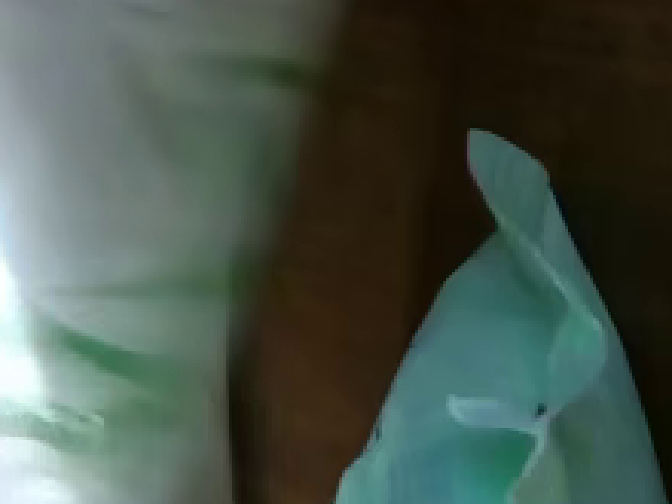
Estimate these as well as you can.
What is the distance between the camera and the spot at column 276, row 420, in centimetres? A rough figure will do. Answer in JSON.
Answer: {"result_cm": 14}
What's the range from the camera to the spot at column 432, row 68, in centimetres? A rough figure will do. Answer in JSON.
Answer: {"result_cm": 10}
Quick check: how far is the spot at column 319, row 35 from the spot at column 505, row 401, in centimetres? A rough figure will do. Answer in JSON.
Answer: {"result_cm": 5}
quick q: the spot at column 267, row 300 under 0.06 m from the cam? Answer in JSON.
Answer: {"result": false}
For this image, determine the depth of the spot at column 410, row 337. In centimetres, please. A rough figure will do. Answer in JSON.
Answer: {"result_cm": 12}
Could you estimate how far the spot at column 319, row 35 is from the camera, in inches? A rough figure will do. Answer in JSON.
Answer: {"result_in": 4}
